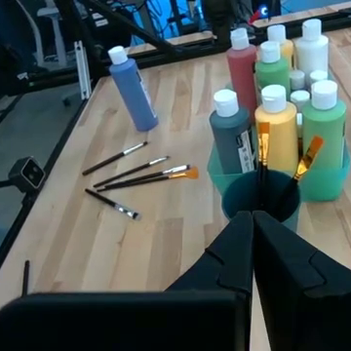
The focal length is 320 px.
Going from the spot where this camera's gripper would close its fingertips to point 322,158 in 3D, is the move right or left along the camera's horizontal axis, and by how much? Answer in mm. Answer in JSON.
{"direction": "right", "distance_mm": 148}

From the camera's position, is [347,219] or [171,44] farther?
[171,44]

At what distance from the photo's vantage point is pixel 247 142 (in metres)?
0.38

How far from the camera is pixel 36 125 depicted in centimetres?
282.1

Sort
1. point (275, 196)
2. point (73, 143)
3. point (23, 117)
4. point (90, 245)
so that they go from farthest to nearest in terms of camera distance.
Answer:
1. point (23, 117)
2. point (73, 143)
3. point (90, 245)
4. point (275, 196)

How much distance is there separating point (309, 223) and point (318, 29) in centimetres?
28.7

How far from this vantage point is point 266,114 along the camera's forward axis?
0.35 m

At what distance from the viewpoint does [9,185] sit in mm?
2278

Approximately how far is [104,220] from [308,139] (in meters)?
0.33

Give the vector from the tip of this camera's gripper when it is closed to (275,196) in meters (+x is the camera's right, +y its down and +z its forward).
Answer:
(0.081, 0.005, 0.229)

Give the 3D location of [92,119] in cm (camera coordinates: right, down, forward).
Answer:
(-18.7, -12.9, 76.6)

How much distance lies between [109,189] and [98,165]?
0.08 metres

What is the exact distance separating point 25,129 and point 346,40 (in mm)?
2655

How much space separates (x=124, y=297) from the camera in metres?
0.04

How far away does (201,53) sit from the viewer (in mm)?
852

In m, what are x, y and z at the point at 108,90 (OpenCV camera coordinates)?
(-0.168, -0.222, 0.859)

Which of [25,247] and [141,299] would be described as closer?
[141,299]

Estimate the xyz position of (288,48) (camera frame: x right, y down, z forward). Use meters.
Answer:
(0.175, -0.197, 0.465)

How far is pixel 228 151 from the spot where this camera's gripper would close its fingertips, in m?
0.29

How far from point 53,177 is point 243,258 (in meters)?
0.62

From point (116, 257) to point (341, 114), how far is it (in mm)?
343

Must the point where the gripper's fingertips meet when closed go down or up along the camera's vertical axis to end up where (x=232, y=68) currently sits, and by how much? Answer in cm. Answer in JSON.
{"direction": "up", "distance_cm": 19.3}

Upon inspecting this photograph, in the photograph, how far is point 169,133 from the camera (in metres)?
0.64

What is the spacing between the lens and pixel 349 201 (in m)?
0.40

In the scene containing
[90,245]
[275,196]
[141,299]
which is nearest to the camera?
[141,299]

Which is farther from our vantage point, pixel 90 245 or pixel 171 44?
pixel 171 44

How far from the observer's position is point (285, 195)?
321 millimetres
